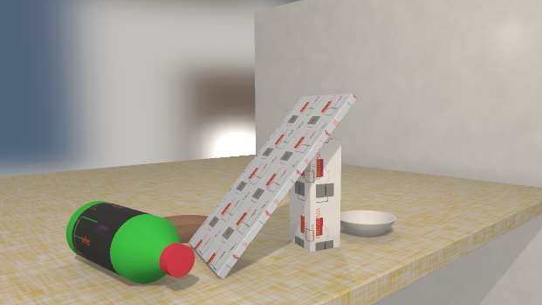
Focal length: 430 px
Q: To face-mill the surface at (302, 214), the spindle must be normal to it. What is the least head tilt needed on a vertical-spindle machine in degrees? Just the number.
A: 90
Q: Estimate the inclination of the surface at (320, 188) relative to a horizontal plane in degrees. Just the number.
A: 90
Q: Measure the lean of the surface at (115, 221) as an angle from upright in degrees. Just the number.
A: 56
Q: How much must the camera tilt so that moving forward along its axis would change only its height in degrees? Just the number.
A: 84
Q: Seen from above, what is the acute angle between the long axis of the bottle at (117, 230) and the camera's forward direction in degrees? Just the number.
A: 46
